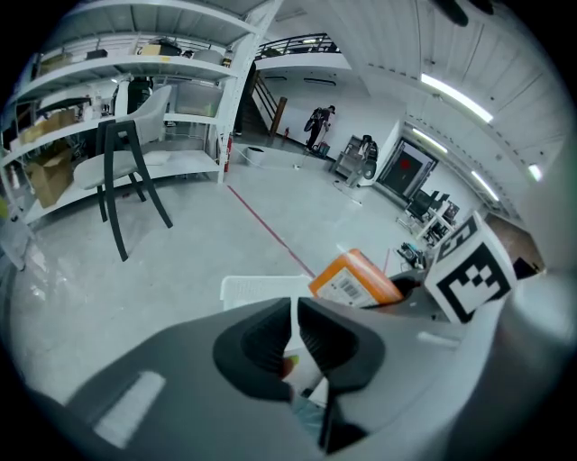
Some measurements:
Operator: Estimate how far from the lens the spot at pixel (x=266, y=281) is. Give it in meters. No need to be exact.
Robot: 0.51 m
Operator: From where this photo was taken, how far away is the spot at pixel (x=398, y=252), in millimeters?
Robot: 1563 mm
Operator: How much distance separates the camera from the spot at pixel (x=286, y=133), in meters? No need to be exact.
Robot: 4.59 m
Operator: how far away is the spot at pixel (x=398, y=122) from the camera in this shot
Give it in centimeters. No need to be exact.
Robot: 266 cm
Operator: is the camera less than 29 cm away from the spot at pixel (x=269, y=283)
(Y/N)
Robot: N
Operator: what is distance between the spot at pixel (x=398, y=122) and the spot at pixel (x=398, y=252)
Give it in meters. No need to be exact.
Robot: 3.89 m
